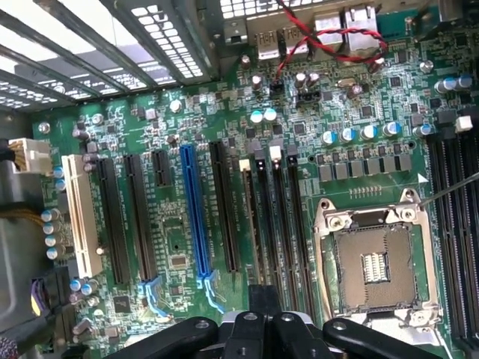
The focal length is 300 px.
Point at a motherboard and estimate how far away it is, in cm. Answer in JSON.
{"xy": [188, 194], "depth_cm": 20.1}
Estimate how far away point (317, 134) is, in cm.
20.2
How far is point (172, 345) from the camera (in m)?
0.082
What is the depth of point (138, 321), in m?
0.217
